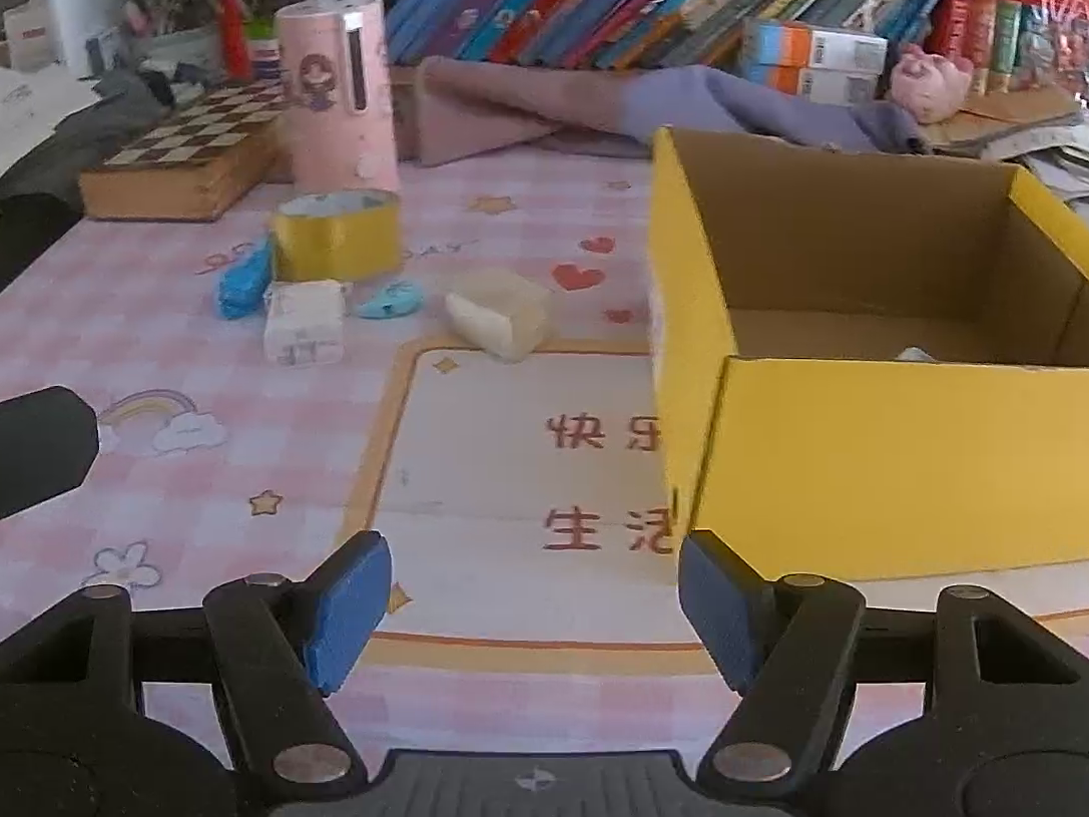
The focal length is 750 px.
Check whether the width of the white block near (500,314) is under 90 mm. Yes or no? Yes
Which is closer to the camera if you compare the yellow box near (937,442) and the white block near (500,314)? The yellow box
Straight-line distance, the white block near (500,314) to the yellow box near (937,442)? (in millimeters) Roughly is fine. 245 mm
